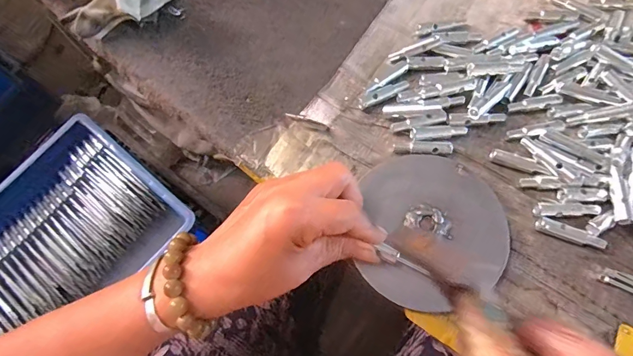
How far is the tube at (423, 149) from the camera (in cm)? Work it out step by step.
Endpoints: (393, 147), (453, 148)
True span ≈ 5.4 cm
Span in pixels = √((453 − 393)² + (148 − 147)²) = 60 px
Focal length ≈ 370 px
Depth = focal length × true span ÷ span in pixels = 370 × 5.4 ÷ 60 = 33.3 cm
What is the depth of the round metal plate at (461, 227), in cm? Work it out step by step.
Endpoints: (432, 155), (432, 313)
True span ≈ 12.7 cm
Span in pixels = 313 − 155 = 158 px
Depth = focal length × true span ÷ span in pixels = 370 × 12.7 ÷ 158 = 29.7 cm
